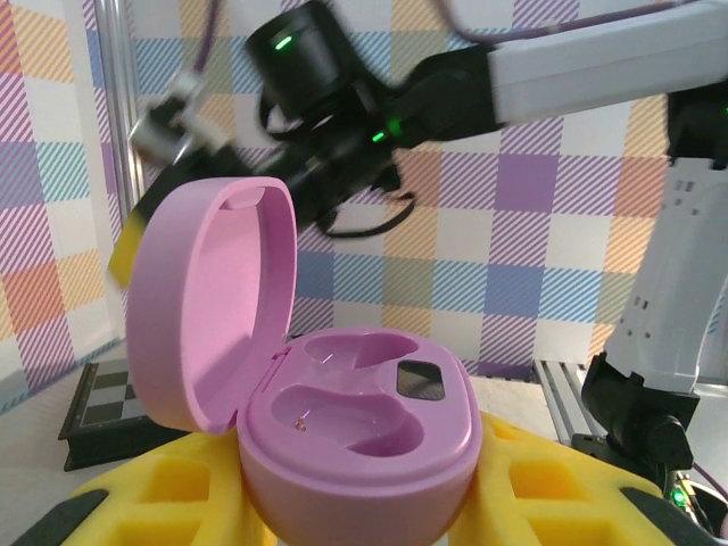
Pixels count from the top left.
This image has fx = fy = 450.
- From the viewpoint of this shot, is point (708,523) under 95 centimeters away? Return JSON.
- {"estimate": true}
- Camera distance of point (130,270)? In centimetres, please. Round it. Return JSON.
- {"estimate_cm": 23}
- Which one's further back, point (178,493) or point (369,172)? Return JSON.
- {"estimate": "point (369,172)"}
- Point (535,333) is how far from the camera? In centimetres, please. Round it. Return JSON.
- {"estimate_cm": 75}
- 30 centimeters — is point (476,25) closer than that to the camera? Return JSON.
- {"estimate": false}
